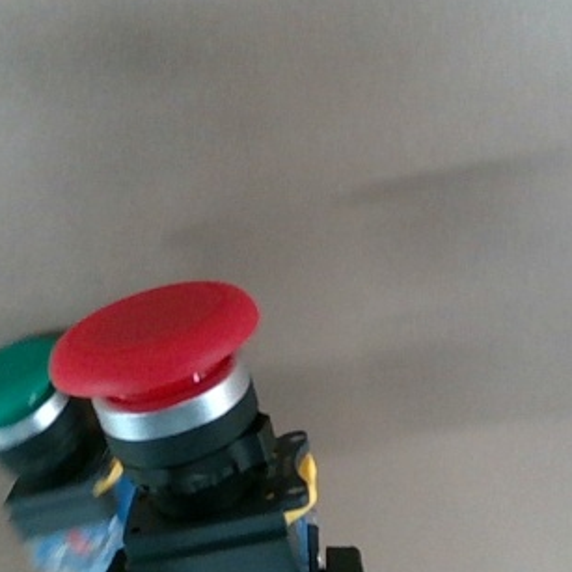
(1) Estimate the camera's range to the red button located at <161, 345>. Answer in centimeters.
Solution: The red button located at <161, 345> is at a depth of 13.2 centimeters.
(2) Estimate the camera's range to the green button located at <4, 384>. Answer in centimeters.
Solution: The green button located at <4, 384> is at a depth of 20.9 centimeters.
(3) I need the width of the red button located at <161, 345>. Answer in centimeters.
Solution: Side to side, the width of the red button located at <161, 345> is about 4.1 centimeters.
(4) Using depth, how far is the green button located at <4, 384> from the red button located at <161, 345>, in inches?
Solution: The vector from the green button located at <4, 384> to the red button located at <161, 345> has a length of 3.9 inches.
